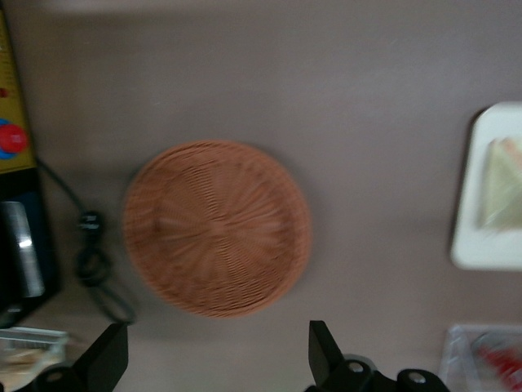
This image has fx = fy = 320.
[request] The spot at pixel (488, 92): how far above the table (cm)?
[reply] 0.0
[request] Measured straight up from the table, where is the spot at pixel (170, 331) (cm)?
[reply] 0.0
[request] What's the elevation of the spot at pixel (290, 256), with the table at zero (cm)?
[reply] 3.7
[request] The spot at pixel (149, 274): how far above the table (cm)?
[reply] 4.6
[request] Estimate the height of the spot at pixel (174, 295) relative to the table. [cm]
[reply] 4.4
